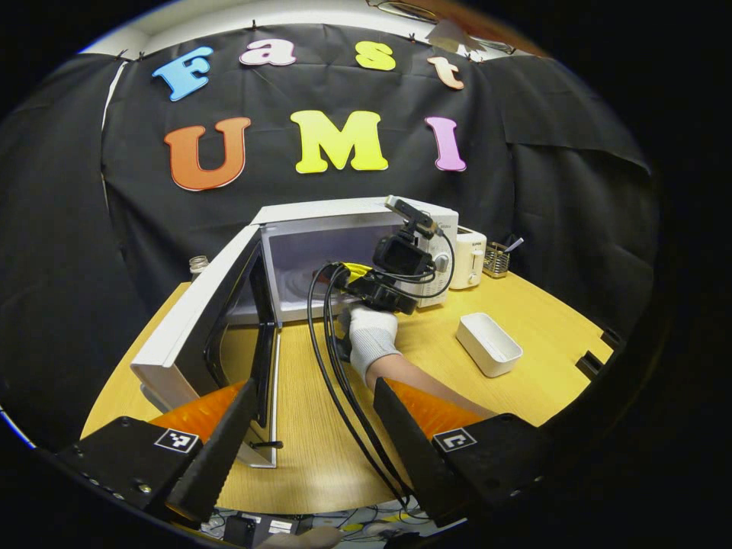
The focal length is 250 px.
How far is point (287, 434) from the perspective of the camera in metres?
0.239

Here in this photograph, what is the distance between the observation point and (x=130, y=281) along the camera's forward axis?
53.1cm

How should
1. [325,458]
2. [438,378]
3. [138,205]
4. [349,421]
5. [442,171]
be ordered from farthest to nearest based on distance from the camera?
[442,171] → [138,205] → [438,378] → [349,421] → [325,458]

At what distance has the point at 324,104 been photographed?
0.666 metres

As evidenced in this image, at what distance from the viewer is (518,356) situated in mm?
331

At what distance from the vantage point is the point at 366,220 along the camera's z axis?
0.409 m

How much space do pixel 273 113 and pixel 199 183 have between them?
0.375m

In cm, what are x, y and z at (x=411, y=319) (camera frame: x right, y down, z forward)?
(9.7, 10.5, 49.8)

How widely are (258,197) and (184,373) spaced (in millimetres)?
740

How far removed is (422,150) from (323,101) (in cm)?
42.9

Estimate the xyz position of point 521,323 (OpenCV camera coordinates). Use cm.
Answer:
(38.0, 12.7, 48.9)

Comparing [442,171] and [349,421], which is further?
[442,171]

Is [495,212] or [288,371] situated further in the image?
[495,212]

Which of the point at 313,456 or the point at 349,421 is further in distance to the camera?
the point at 349,421

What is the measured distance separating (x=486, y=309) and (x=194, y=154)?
3.247 feet

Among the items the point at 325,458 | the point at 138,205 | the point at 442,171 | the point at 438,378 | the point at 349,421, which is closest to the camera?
the point at 325,458

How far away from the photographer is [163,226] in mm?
569

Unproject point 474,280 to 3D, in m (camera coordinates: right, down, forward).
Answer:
(0.294, 0.018, 0.608)

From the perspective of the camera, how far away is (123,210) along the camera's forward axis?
0.466m

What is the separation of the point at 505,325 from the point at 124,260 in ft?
3.680

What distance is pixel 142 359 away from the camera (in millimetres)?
83

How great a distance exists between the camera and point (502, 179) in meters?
0.928

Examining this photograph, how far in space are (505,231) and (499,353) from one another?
2.867ft
